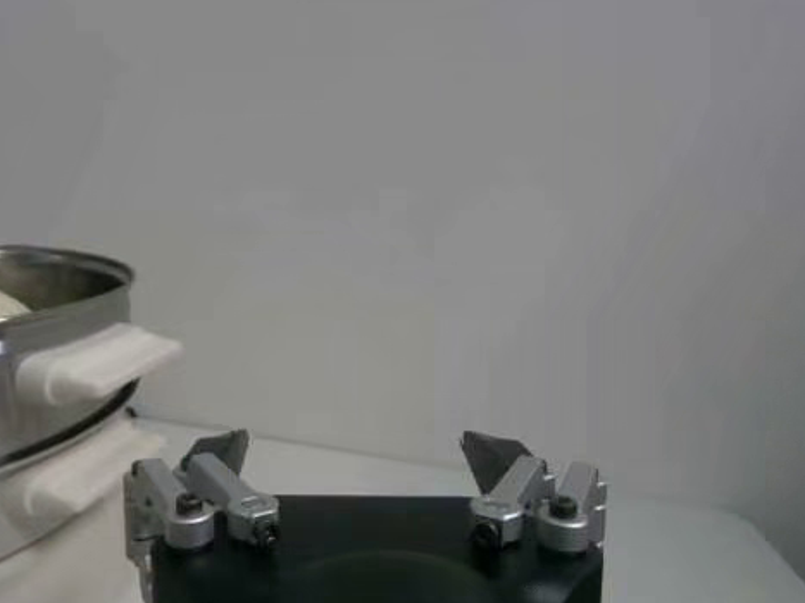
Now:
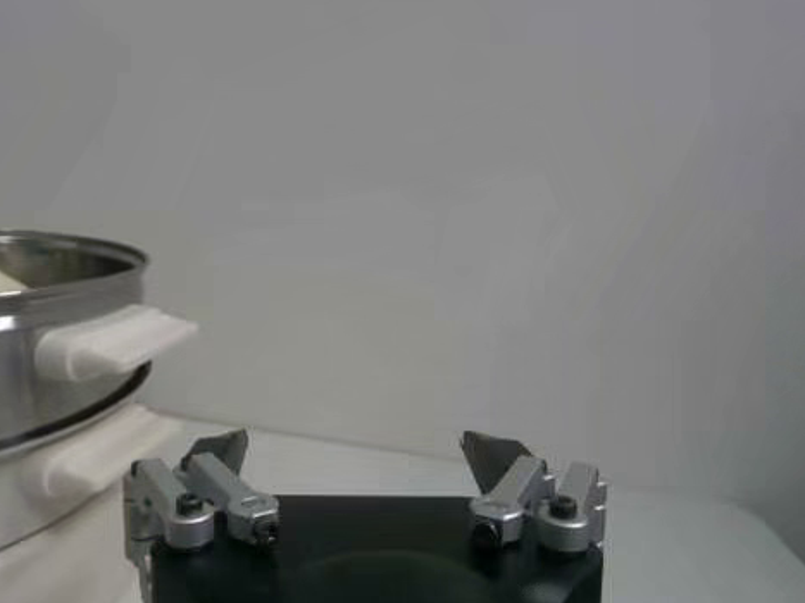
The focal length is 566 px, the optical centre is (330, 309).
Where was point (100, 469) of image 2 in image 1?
[84, 488]
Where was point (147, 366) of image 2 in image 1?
[134, 382]
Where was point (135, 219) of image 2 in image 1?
[129, 229]
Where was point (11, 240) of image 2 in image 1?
[2, 254]
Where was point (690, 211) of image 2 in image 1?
[676, 221]
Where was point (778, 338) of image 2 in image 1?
[764, 347]
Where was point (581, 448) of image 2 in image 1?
[570, 455]
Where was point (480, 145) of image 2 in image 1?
[467, 156]
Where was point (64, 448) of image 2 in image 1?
[47, 469]
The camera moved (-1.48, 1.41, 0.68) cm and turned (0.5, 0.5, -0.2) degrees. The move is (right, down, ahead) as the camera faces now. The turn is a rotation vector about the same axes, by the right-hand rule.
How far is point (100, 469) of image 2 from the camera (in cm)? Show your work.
In image 1: (84, 488)
Lens distortion: small
Corrected for the turn = (84, 488) rotated by (-0.5, -0.5, 0.2) degrees = (77, 493)
Parallax in y = 493 − 469 = 24 px
Pixels from centre = 493 − 309 = 184 px
Depth = (focal length × move down − pixels from centre × move ahead) / parallax = (566 × 1.41 − 184 × 0.68) / 24 = (798.06 − 125.12) / 24 = 672.94 / 24 = 28.0 cm
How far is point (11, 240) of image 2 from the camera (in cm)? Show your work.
In image 1: (2, 254)
Lens distortion: small
Corrected for the turn = (2, 254) rotated by (-0.5, -0.5, 0.2) degrees = (-4, 258)
Parallax in y = 258 − 240 = 18 px
Pixels from centre = 258 − 309 = -51 px
Depth = (focal length × move down − pixels from centre × move ahead) / parallax = (566 × 1.41 − (-51) × 0.68) / 18 = (798.06 − (-34.68)) / 18 = 832.74 / 18 = 46.3 cm
